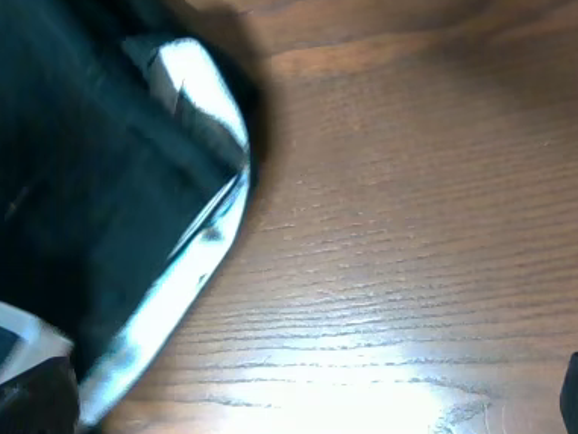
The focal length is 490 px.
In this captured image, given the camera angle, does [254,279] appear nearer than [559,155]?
No

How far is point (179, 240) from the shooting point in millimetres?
254

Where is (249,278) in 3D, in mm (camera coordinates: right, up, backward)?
(-22, -35, -280)

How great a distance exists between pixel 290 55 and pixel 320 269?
119 millimetres

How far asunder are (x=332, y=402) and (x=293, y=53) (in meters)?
0.192

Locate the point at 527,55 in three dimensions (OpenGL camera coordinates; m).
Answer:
(0.118, 0.080, -0.237)

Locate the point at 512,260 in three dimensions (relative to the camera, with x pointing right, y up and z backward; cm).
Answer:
(11.2, -2.2, -23.9)

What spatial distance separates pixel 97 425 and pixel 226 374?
95 mm

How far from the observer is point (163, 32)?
9.96 inches

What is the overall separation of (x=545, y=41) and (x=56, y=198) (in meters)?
0.276

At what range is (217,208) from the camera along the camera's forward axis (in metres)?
0.245

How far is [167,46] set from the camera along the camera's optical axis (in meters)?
0.239

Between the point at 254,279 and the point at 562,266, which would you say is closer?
the point at 562,266

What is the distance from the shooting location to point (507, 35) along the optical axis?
0.784 feet

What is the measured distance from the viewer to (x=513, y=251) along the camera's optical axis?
0.239 metres

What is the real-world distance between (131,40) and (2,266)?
158 millimetres

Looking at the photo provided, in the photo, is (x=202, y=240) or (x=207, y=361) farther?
(x=207, y=361)

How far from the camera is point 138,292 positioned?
0.876ft

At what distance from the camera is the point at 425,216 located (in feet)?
0.826

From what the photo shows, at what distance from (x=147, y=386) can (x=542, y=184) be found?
9.78 inches

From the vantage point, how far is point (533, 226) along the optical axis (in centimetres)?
23.7
